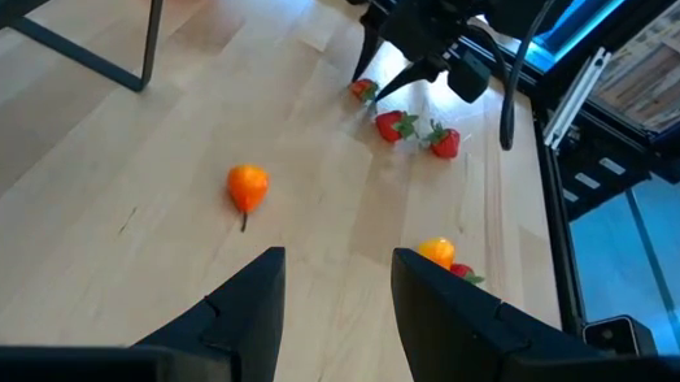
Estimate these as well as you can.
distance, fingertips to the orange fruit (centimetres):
22
